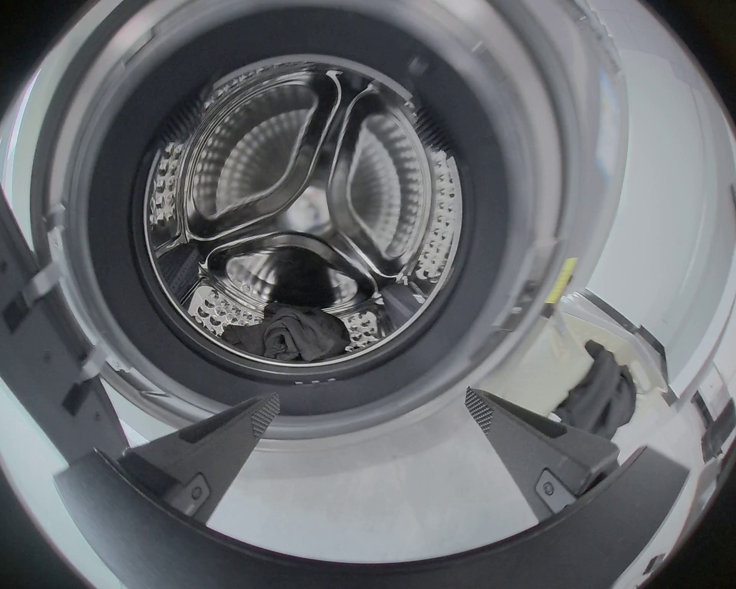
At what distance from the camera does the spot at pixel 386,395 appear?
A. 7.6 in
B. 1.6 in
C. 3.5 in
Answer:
A
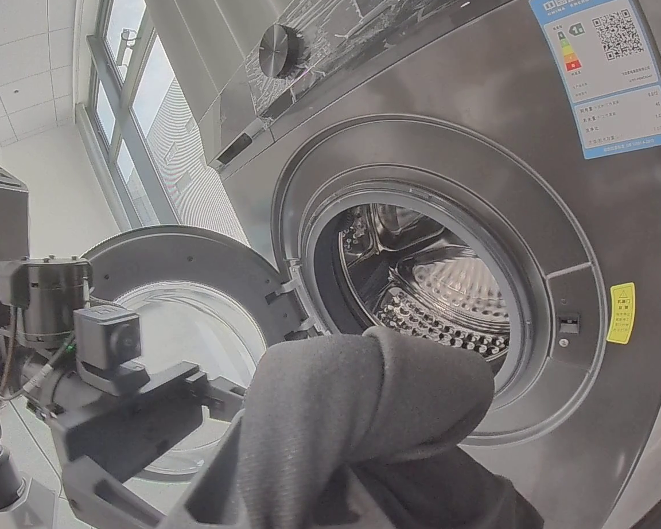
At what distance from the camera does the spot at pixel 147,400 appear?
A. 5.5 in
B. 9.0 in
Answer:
A
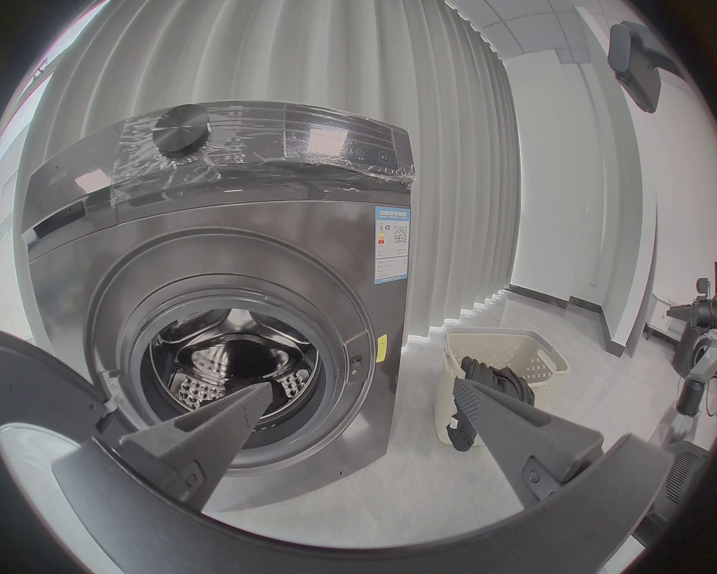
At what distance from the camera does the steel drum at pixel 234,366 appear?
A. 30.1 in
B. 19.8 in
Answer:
B
